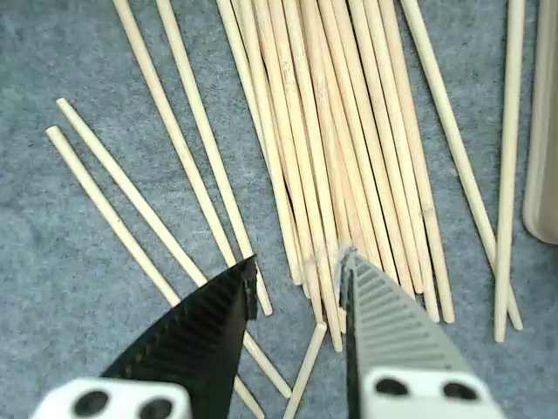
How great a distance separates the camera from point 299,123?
170mm

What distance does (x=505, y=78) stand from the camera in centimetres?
16.5

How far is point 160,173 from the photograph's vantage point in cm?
18.7

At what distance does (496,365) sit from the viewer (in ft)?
0.701

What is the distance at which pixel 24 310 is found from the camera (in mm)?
217

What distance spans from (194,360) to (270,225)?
0.108 m

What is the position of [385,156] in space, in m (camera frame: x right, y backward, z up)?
(0.048, -0.175, 0.023)

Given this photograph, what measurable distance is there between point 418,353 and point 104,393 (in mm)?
64

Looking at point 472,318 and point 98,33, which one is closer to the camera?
point 98,33

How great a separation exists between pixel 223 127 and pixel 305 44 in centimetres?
5.0

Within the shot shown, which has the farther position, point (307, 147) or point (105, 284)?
point (105, 284)

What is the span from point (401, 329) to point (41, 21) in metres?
0.187

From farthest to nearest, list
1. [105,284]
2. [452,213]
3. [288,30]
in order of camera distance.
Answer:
[105,284]
[452,213]
[288,30]

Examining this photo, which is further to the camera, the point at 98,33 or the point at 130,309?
the point at 130,309

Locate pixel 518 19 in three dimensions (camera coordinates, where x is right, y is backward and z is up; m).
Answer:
(0.095, -0.156, 0.075)

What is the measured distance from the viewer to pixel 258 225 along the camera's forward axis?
0.633 ft

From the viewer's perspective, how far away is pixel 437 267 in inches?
7.58

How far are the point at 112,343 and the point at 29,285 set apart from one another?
54 mm

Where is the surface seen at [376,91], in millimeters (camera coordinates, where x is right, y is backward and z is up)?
(41, -165, 49)

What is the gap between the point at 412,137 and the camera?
0.560 feet

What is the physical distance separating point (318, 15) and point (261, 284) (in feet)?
0.411

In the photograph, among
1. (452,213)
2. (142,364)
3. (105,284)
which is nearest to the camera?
(142,364)

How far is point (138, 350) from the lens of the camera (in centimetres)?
8.9
